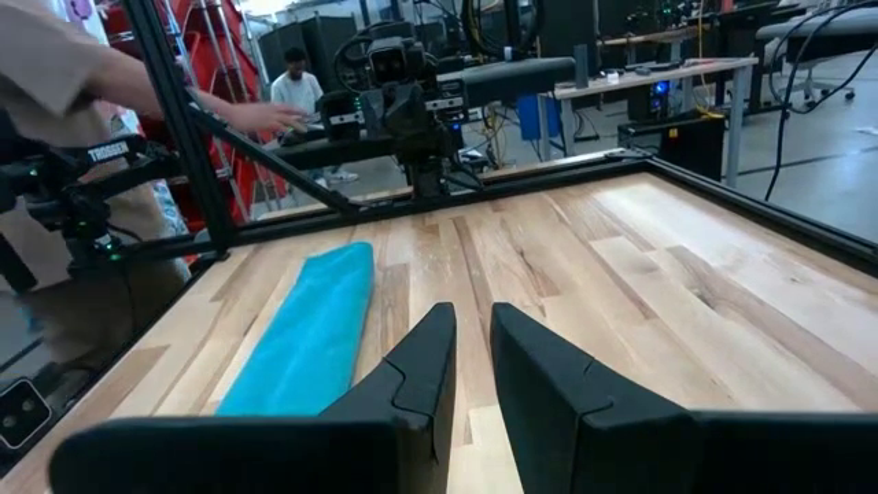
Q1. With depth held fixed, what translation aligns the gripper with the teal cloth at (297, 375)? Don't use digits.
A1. thirteen centimetres left; eighteen centimetres down

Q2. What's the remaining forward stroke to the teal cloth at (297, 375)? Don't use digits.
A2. twenty-two centimetres

